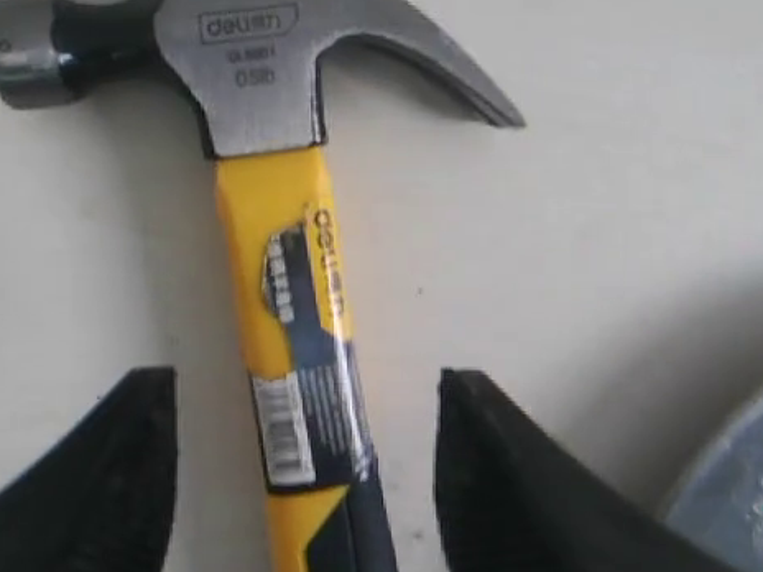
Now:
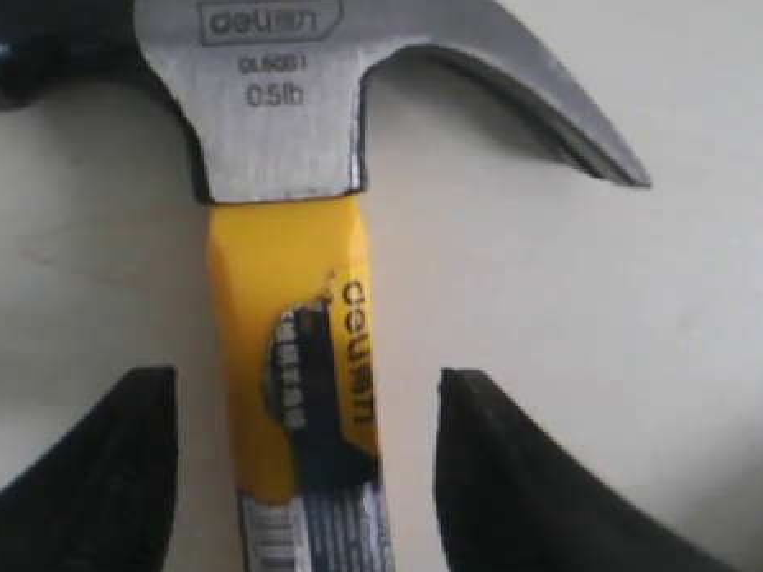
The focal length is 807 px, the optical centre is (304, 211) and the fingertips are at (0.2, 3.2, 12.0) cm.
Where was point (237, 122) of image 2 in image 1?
[230, 98]
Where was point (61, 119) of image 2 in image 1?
[105, 111]
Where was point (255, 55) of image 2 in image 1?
[239, 49]
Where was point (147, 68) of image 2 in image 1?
[165, 63]
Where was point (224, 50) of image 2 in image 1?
[217, 47]
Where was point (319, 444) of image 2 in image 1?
[305, 332]
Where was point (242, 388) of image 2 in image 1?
[246, 295]
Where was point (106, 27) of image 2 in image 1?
[135, 37]
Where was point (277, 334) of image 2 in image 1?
[269, 252]
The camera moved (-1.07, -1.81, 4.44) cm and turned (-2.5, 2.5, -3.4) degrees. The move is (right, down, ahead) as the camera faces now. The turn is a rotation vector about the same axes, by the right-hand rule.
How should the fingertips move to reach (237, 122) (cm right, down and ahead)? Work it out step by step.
In image 1: (230, 98)
Lens distortion: small
Corrected for the turn = (230, 98) rotated by (2.5, -2.5, 3.4) degrees = (202, 56)
Shift in y = 56 − 122 = -66 px
Pixels from centre = 56 − 211 = -155 px
Depth = (focal length × move down − pixels from centre × move ahead) ÷ shift = (807 × (-1.81) − (-155) × 4.44) ÷ (-66) = (-1460.67 − (-688.2)) ÷ (-66) = -772.47 ÷ (-66) = 11.7 cm
Right of the camera = (x − centre x) × depth ÷ focal length = (237 − 304) × 11.7 ÷ 807 = -1.0 cm
Down from the camera = (y − centre y) × depth ÷ focal length = (122 − 211) × 11.7 ÷ 807 = -1.3 cm
From the fingertips = (right, down, depth) − fingertips = (-1.0, -1.3, 11.7) − (0.2, 3.2, 12.0) = (-1.2, -4.5, -0.3) cm
Between the fingers? no
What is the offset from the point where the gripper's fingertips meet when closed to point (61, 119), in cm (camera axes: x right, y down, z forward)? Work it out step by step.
In image 1: (105, 111)
Lens distortion: small
Corrected for the turn = (105, 111) rotated by (2.5, -2.5, 3.4) degrees = (73, 61)
Shift in y = 61 − 119 = -58 px
Pixels from centre = 61 − 211 = -150 px
Depth = (focal length × move down − pixels from centre × move ahead) ÷ shift = (807 × (-1.81) − (-150) × 4.44) ÷ (-58) = (-1460.67 − (-666)) ÷ (-58) = -794.67 ÷ (-58) = 13.7 cm
Right of the camera = (x − centre x) × depth ÷ focal length = (61 − 304) × 13.7 ÷ 807 = -4.1 cm
Down from the camera = (y − centre y) × depth ÷ focal length = (119 − 211) × 13.7 ÷ 807 = -1.6 cm
From the fingertips = (right, down, depth) − fingertips = (-4.1, -1.6, 13.7) − (0.2, 3.2, 12.0) = (-4.3, -4.8, 1.7) cm
Between the fingers? no
